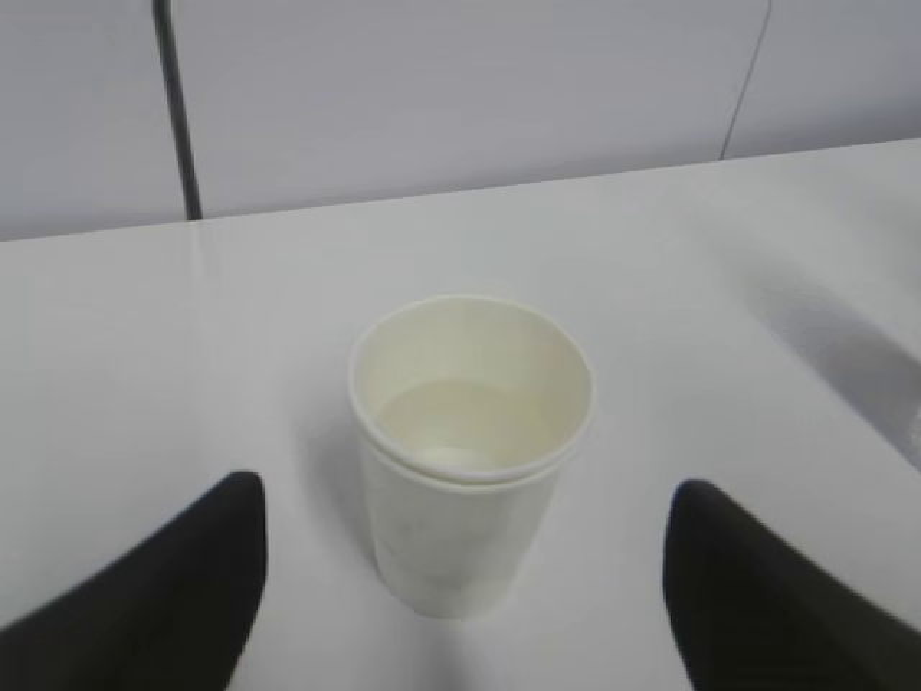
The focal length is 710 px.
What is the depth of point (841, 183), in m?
0.53
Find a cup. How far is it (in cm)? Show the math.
Pixel: (471, 395)
Edge pixels: (455, 295), (503, 594)
Apparent span = √((503 − 455)² + (594 − 295)²) = 303 px
Actual span ≈ 9.9 cm
Distance = focal length × actual span ÷ apparent span = 710 × 9.9 ÷ 303 = 23.2 cm
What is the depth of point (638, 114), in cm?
49.0
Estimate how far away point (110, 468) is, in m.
0.26
